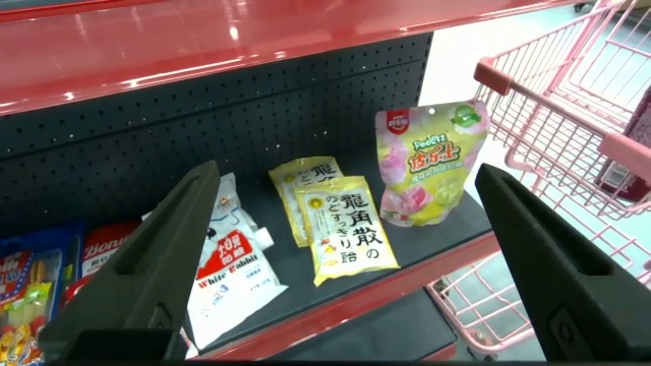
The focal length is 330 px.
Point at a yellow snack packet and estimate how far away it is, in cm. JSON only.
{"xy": [351, 247], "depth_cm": 50.8}
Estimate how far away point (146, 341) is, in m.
0.064
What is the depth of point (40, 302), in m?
0.437
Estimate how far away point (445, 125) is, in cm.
48.0
